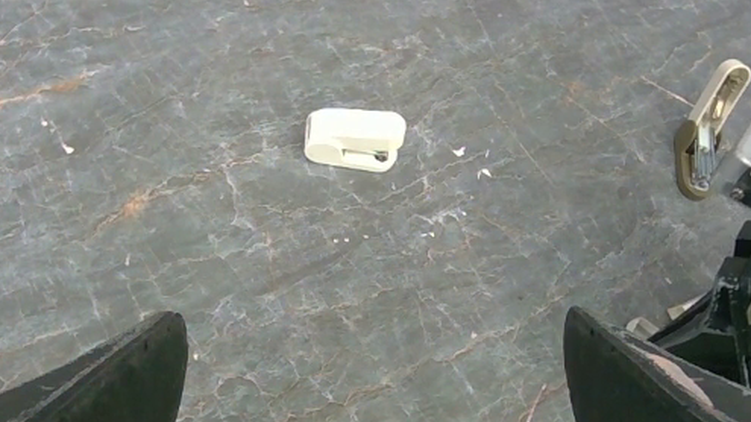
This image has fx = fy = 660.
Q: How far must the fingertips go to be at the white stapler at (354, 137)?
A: 29.8 centimeters
